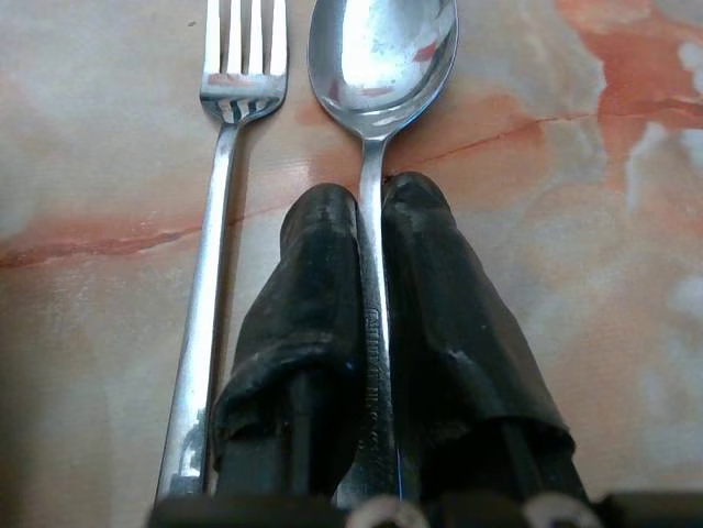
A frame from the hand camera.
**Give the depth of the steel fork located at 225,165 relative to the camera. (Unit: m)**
about 0.114 m

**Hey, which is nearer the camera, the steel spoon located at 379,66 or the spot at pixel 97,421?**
the spot at pixel 97,421

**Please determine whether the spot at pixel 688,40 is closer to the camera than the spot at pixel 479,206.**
nope

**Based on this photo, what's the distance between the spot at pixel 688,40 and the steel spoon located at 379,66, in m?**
about 0.103 m

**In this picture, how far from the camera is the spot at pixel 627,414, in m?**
about 0.088 m

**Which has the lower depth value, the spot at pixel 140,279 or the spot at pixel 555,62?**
the spot at pixel 140,279

